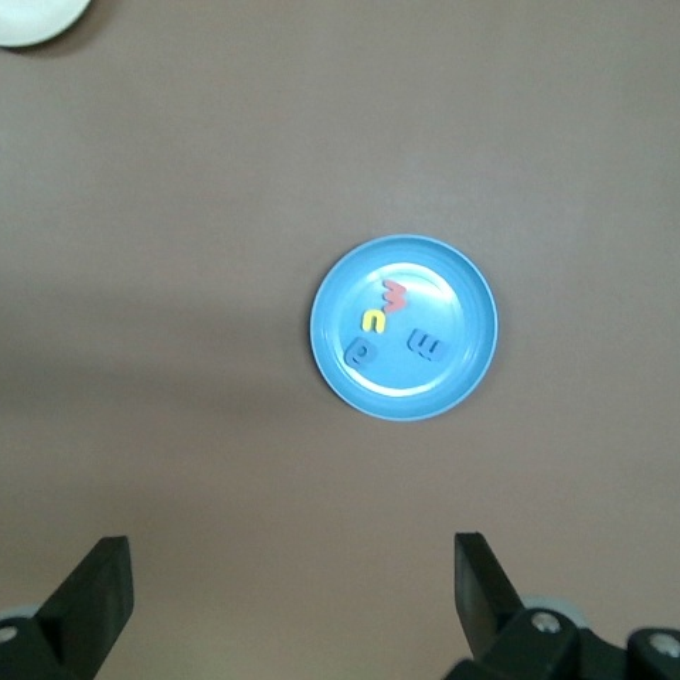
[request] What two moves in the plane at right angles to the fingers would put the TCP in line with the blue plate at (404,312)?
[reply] right: 9.5 centimetres / up: 4.2 centimetres
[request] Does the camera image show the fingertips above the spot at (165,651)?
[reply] yes
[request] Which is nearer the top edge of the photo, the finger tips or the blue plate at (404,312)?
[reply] the blue plate at (404,312)
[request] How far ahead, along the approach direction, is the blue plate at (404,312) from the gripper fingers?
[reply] approx. 43.7 centimetres
